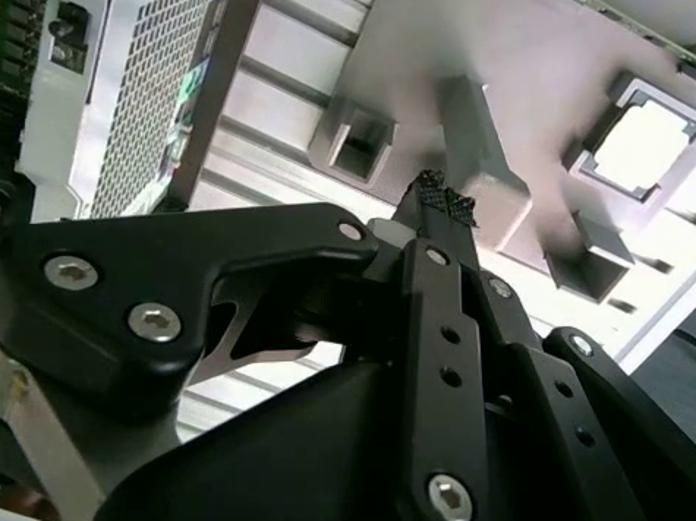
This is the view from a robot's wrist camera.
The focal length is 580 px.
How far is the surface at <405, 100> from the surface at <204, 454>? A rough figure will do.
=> 303 mm
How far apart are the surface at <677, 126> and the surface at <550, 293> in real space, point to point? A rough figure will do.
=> 143 mm
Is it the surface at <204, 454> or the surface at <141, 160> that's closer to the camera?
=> the surface at <204, 454>
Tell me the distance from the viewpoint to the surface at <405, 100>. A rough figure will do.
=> 340 mm
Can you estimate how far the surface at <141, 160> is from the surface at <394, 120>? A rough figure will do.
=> 147 mm
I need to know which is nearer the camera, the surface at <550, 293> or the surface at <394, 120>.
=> the surface at <394, 120>
